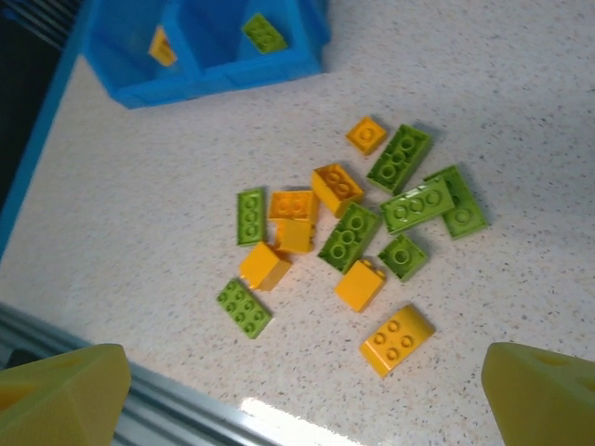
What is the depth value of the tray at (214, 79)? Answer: About 43.7 cm.
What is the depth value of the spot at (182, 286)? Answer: About 43.8 cm.
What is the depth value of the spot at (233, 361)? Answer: About 38.5 cm.
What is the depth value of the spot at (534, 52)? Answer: About 33.8 cm.
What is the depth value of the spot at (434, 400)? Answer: About 30.0 cm.
